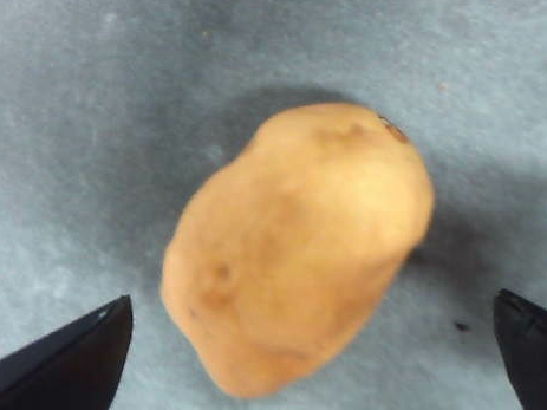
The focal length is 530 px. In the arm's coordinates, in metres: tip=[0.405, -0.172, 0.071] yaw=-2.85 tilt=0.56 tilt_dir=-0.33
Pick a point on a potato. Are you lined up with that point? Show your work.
Potato: at (297, 243)
Spot straight below the gripper: (328, 304)
Offset right in the picture ≈ -0.008 m
Offset up in the picture ≈ 0.016 m
Picture right, in the arm's axes = (cos(yaw), sin(yaw)) = (cos(-2.85), sin(-2.85)) = (-0.958, -0.287)
Picture up, in the arm's axes = (-sin(yaw), cos(yaw)) = (0.287, -0.958)
Move = offset right × picture right + offset up × picture up = -0.008 × (-0.958, -0.287) + 0.016 × (0.287, -0.958) = (0.012, -0.013) m
Target = tip + move = (0.405, -0.172) + (0.012, -0.013) = (0.417, -0.185) m
Distance to move = √(0.012² + (-0.013)²) = 0.018 m
Lined up (within 0.02 m)? 0.018 < 0.02, so yes
